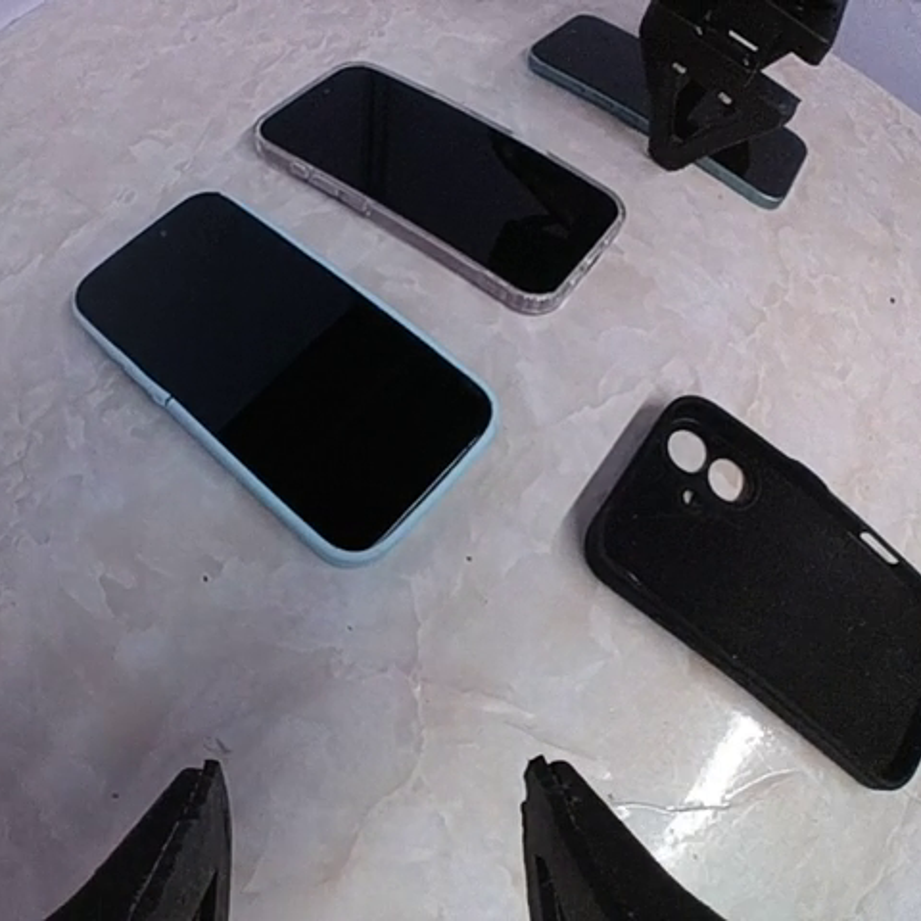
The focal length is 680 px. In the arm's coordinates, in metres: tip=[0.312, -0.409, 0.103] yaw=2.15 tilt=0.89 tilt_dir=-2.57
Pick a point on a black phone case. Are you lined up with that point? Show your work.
Black phone case: at (768, 580)
Where the gripper would land if lowered straight down: (374, 778)
Offset right in the picture ≈ 0.131 m
Offset up in the picture ≈ 0.049 m
Picture right, in the arm's axes = (cos(yaw), sin(yaw)) = (cos(2.15), sin(2.15)) = (-0.547, 0.837)
Picture up, in the arm's axes = (-sin(yaw), cos(yaw)) = (-0.837, -0.547)
Move = offset right * picture right + offset up * picture up = 0.131 * (-0.547, 0.837) + 0.049 * (-0.837, -0.547) = (-0.113, 0.083) m
Goal = tip + move = (0.312, -0.409) + (-0.113, 0.083) = (0.199, -0.326) m
Length of the move = sqrt((-0.113)^2 + 0.083^2) = 0.140 m
Lined up (within 0.02 m)? 0.140 >= 0.02, so no
